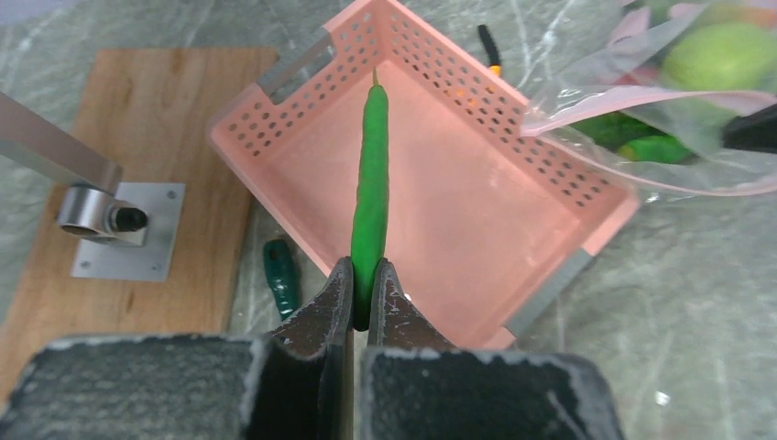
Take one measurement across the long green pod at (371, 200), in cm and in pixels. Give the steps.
Actual size ≈ 1.3 cm
Edges: (357, 199), (388, 202)
Size in the image = √((388 − 357)² + (202 − 199)²) = 31 px
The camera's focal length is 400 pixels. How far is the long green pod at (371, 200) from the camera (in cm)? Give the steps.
Distance = focal length × actual size / size in the image = 400 × 1.3 / 31 = 16.8 cm
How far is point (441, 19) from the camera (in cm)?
44.9
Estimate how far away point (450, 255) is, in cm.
36.6
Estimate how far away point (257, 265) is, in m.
0.384
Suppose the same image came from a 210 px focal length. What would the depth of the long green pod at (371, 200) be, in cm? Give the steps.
Distance = focal length × actual size / size in the image = 210 × 1.3 / 31 = 8.8 cm
